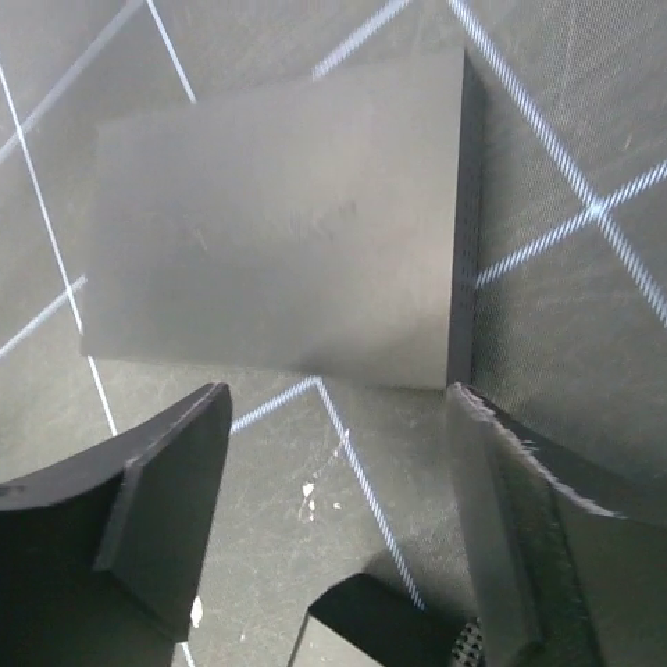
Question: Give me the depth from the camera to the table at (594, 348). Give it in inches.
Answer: Around 6.2 in.

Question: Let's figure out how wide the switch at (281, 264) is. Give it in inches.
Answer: Around 3.8 in.

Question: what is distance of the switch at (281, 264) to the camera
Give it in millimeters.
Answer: Around 182 mm.

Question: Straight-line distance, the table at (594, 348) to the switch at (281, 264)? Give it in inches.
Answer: Around 4.0 in.

